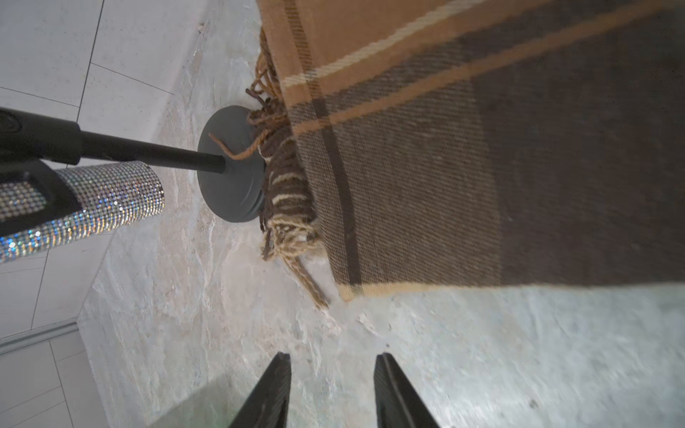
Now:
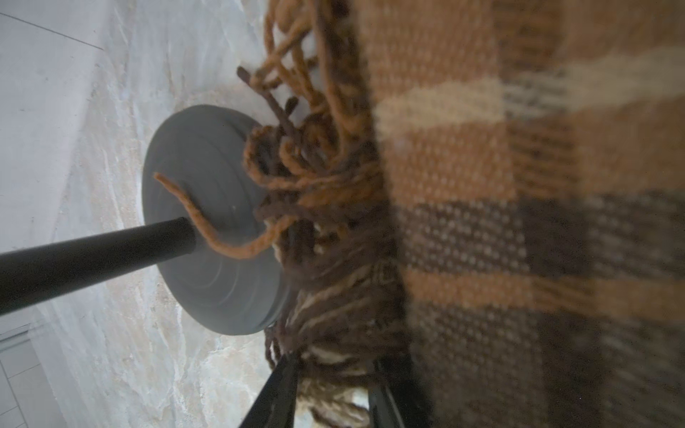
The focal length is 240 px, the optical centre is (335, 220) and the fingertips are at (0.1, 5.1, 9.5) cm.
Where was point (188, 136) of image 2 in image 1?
[224, 117]
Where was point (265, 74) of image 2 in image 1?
[254, 86]
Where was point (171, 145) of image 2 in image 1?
[216, 125]
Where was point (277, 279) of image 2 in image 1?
[262, 168]
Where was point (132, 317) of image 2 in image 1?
[177, 254]
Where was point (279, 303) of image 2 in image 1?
[263, 183]
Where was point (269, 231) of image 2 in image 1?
[256, 140]
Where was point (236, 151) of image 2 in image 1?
[244, 118]
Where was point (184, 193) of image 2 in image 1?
[220, 141]
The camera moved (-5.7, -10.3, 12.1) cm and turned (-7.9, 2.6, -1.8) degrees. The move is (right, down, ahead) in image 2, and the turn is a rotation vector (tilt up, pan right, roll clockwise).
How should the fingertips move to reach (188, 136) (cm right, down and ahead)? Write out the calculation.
Match in image 1: (224, 117)
Lens distortion: small, but non-square pixels can throw off triangulation
Depth ≈ 12.7 cm
Right of the camera ≈ -7.8 cm
Down from the camera ≈ -4.1 cm
From the fingertips = (right, down, depth) − fingertips = (-7.8, -4.1, 12.7) − (0.1, 5.1, 9.5) = (-7.9, -9.2, 3.2) cm
If I closed now, would that point be between the fingertips? no
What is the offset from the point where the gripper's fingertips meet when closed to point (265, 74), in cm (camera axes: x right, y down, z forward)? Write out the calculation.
Match in image 1: (254, 86)
Lens distortion: small, but non-square pixels can throw off triangulation
Depth ≈ 10.3 cm
Right of the camera ≈ -3.0 cm
Down from the camera ≈ -5.9 cm
From the fingertips = (right, down, depth) − fingertips = (-3.0, -5.9, 10.3) − (0.1, 5.1, 9.5) = (-3.1, -11.0, 0.8) cm
If I closed now, would that point be between the fingertips? no
